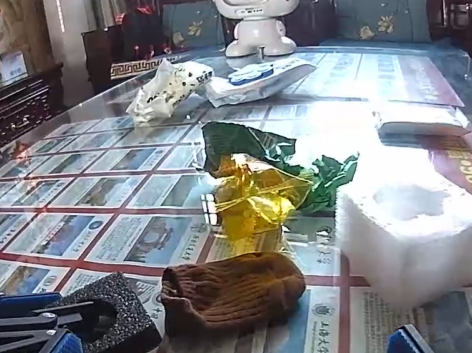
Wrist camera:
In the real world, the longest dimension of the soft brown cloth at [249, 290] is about 0.086 m.
